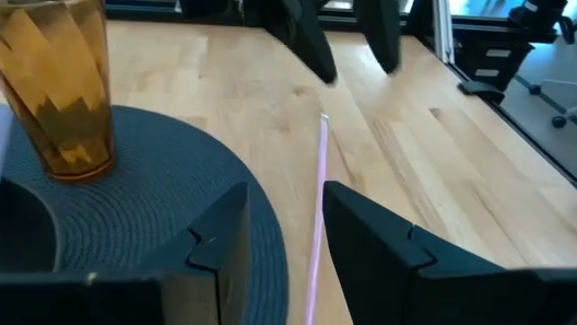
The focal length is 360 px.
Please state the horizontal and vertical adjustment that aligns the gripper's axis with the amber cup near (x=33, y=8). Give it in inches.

5.5 to the left, 2.1 up

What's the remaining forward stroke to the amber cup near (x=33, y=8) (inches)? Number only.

4.9

